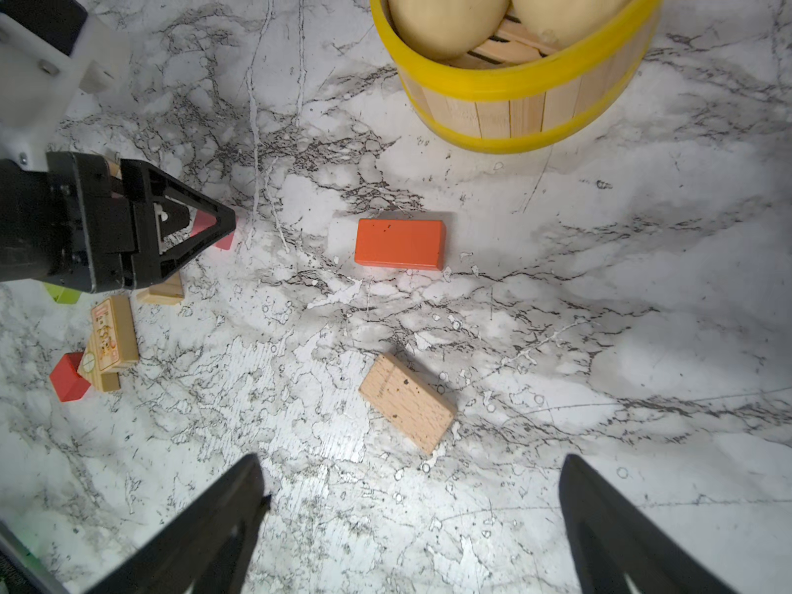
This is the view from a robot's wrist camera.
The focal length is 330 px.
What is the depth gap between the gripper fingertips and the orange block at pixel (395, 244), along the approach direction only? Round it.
6 inches.
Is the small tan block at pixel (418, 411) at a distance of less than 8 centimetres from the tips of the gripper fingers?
No.
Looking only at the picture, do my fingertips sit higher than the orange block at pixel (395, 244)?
No.
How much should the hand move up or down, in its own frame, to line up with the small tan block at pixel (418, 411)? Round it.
Down: 3 inches.
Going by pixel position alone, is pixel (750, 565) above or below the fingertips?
Below.
